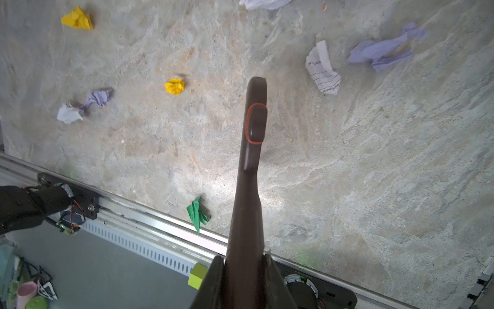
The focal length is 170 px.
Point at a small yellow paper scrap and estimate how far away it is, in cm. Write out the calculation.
Location: (76, 19)
Opposite edges: (71, 27), (88, 14)
Size in pixels = √((88 - 71)² + (27 - 14)²) = 21 px
Physical size ≈ 4.3 cm
Distance = focal length × physical size / size in pixels = 170 × 4.3 / 21 = 34.8 cm
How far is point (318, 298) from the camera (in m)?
0.312
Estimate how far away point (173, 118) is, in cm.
34.9
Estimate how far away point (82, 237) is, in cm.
48.8
